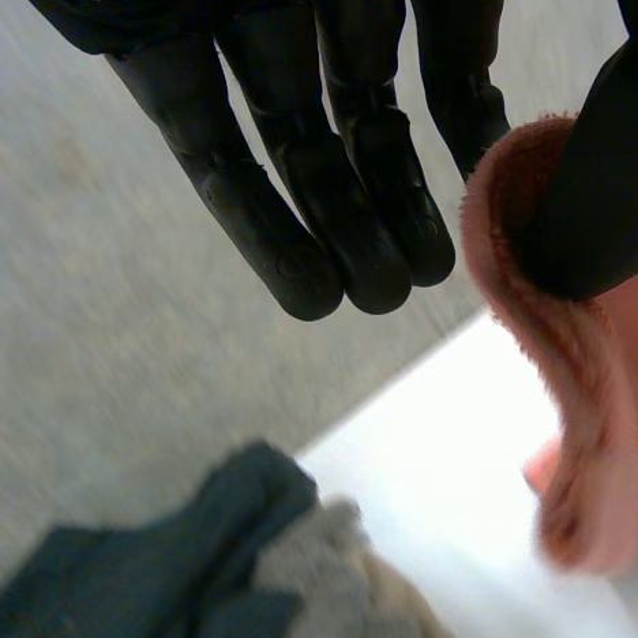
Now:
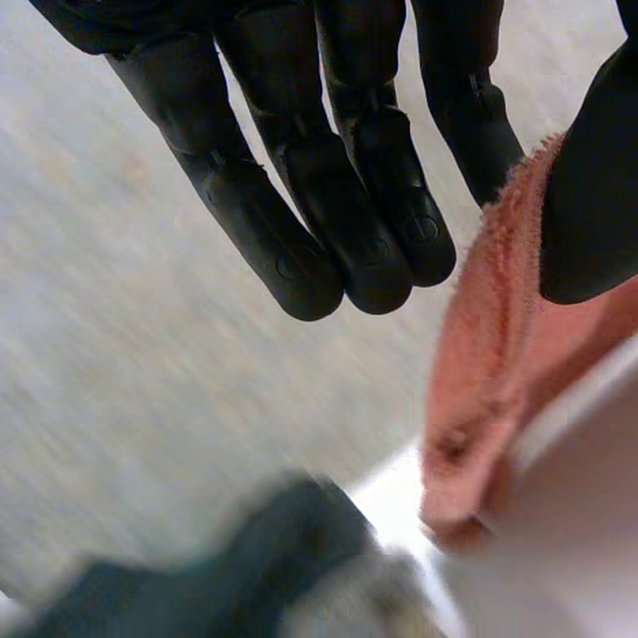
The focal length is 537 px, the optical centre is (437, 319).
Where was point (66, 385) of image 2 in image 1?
[13, 370]
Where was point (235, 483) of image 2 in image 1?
[184, 455]
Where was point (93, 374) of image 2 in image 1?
[41, 358]
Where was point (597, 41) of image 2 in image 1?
[513, 49]
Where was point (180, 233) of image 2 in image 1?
[125, 224]
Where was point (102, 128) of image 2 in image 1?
[42, 121]
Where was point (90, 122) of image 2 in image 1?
[28, 113]
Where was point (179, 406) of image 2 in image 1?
[128, 387]
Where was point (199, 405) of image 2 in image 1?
[148, 385]
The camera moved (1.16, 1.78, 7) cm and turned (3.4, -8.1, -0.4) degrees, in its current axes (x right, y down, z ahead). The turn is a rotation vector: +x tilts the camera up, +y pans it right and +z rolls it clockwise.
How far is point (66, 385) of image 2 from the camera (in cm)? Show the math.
In image 1: (13, 370)
Lens distortion: small
With the camera's turn undone = (13, 370) rotated by (-3.4, 8.1, 0.4) degrees = (122, 394)
Shift in x = 122 - 66 = 56 px
Pixels from centre = 122 - 437 = -315 px
Depth = (focal length * move right - pixels from centre * move ahead) / shift = (537 * 1.16 - (-315) * 7) / 56 = (622.92 - (-2205)) / 56 = 2827.92 / 56 = 50.5 cm
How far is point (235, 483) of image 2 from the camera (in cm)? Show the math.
In image 1: (184, 455)
Lens distortion: small
With the camera's turn undone = (184, 455) rotated by (-3.4, 8.1, 0.4) degrees = (267, 480)
Shift in x = 267 - 235 = 32 px
Pixels from centre = 267 - 437 = -170 px
Depth = (focal length * move right - pixels from centre * move ahead) / shift = (537 * 1.16 - (-170) * 7) / 32 = (622.92 - (-1190)) / 32 = 1812.92 / 32 = 56.7 cm
